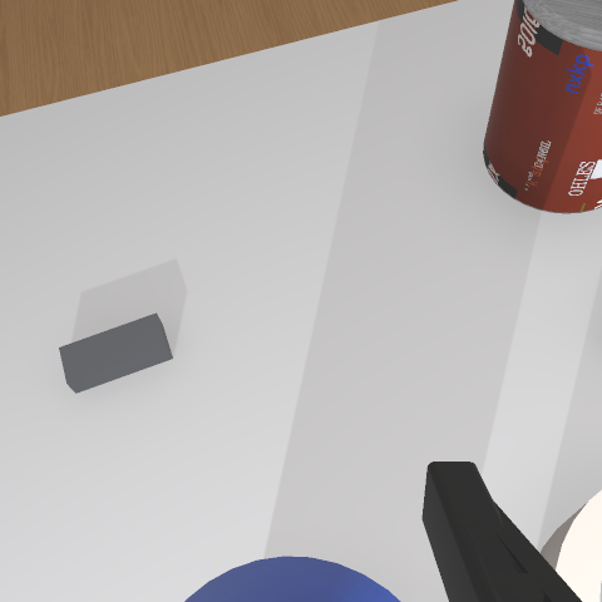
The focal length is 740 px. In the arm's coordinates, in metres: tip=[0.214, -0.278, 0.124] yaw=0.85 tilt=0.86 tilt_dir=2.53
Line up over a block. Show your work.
Block: pixel (114, 353)
Going straight down, the gripper lands at: (249, 563)
Offset right in the picture ≈ -0.081 m
Offset up in the picture ≈ 0.114 m
Picture right, in the arm's axes = (cos(yaw), sin(yaw)) = (cos(0.85), sin(0.85)) = (0.660, 0.751)
Picture up, in the arm's axes = (-sin(yaw), cos(yaw)) = (-0.751, 0.660)
Move = offset right × picture right + offset up × picture up = -0.081 × (0.660, 0.751) + 0.114 × (-0.751, 0.660) = (-0.139, 0.014) m
New position = tip + move = (0.214, -0.278) + (-0.139, 0.014) = (0.075, -0.264) m
Distance to move = √((-0.139)² + 0.014²) = 0.140 m
Lined up before moving (within 0.02 m)? 0.140 ≥ 0.02, so no
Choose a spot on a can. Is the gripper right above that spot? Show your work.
Can: pixel (587, 94)
Going straight down, the gripper lands at: (249, 563)
Offset right in the picture ≈ 0.123 m
Offset up in the picture ≈ 0.183 m
Picture right, in the arm's axes = (cos(yaw), sin(yaw)) = (cos(0.85), sin(0.85)) = (0.660, 0.751)
Picture up, in the arm's axes = (-sin(yaw), cos(yaw)) = (-0.751, 0.660)
Move = offset right × picture right + offset up × picture up = 0.123 × (0.660, 0.751) + 0.183 × (-0.751, 0.660) = (-0.056, 0.213) m
New position = tip + move = (0.214, -0.278) + (-0.056, 0.213) = (0.158, -0.065) m
Distance to move = √((-0.056)² + 0.213²) = 0.220 m
Lined up (within 0.02 m)? 0.220 ≥ 0.02, so no
